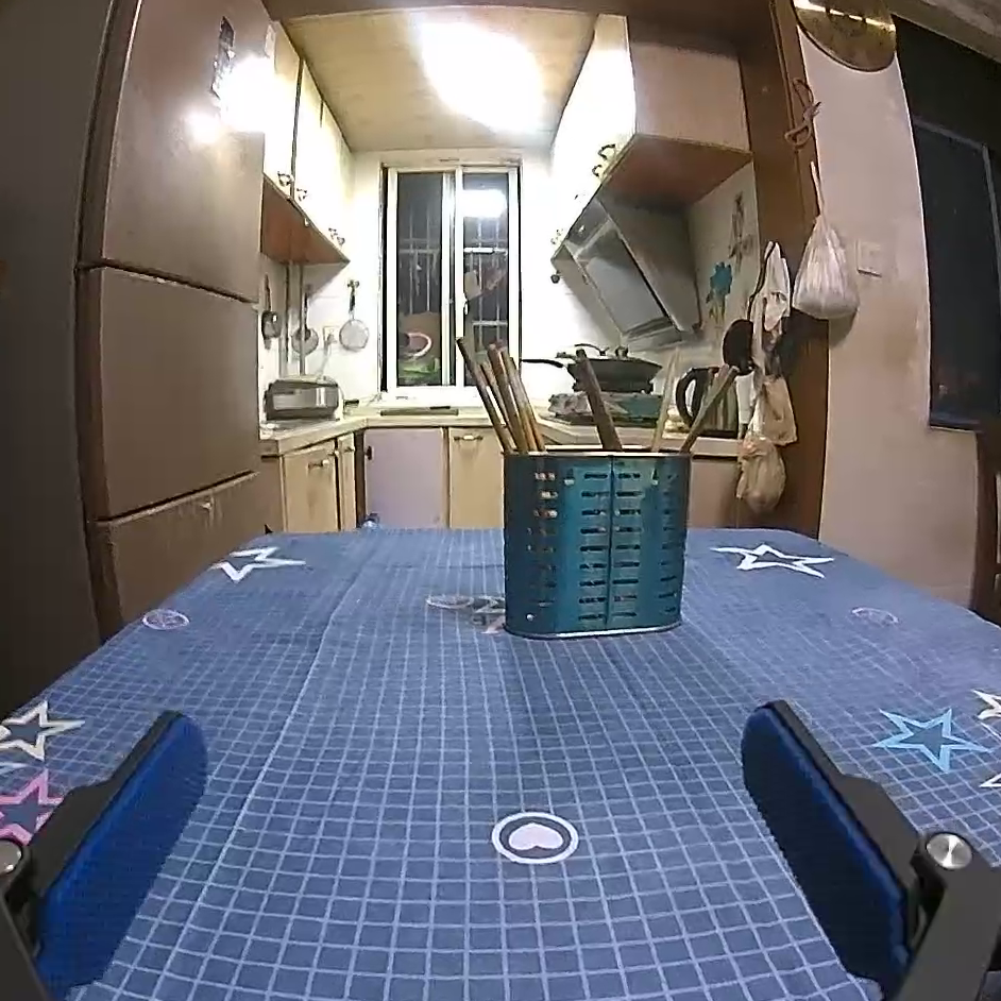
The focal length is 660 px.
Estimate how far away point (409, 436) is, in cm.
313.3
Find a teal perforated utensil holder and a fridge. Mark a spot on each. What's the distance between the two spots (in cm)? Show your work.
Teal perforated utensil holder: at (595, 544), depth ≈ 48.4 cm
Fridge: at (133, 282), depth ≈ 78.6 cm
Difference across the image ≈ 68.3 cm
Depth difference = 78.6 - 48.4 = 30.2 cm
Total distance = √(difference across the image² + depth difference²) = √(68.3² + 30.2²) = 74.7 cm
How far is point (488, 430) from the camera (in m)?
3.136
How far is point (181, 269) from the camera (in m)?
0.913
